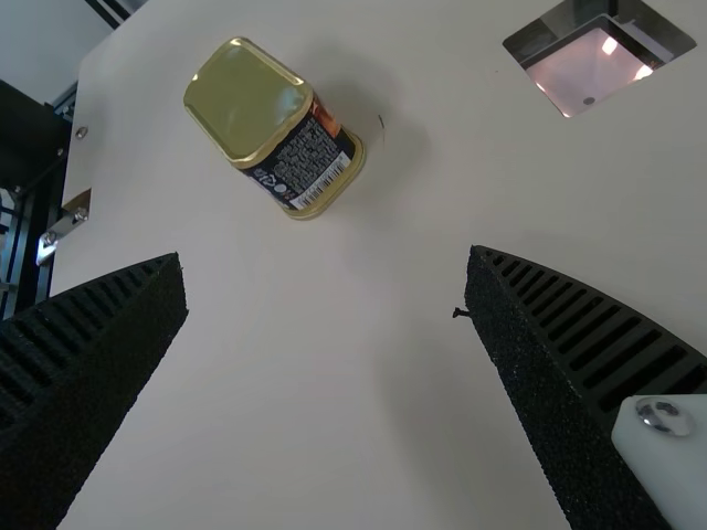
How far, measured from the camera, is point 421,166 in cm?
20.6

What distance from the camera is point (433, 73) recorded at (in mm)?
225

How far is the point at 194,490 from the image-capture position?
199mm

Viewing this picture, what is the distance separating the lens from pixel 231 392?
0.211m

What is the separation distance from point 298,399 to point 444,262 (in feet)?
0.286

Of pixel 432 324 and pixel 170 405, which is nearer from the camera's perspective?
pixel 432 324

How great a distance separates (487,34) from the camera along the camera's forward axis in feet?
0.713

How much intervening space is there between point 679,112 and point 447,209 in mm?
91

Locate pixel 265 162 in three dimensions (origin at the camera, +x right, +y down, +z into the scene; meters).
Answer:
(-0.039, -0.045, 0.192)

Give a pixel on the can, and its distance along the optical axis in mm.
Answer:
(277, 127), 188 mm

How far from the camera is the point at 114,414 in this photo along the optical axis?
3.45 inches

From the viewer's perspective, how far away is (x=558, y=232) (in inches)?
6.41

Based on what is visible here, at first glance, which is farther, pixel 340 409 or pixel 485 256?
pixel 340 409

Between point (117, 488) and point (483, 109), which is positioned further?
point (117, 488)

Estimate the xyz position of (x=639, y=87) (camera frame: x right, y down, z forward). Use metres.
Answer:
(0.111, -0.069, 0.168)

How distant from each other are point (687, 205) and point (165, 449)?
0.815ft

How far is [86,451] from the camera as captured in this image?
78 mm

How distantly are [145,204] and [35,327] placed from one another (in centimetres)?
25.5
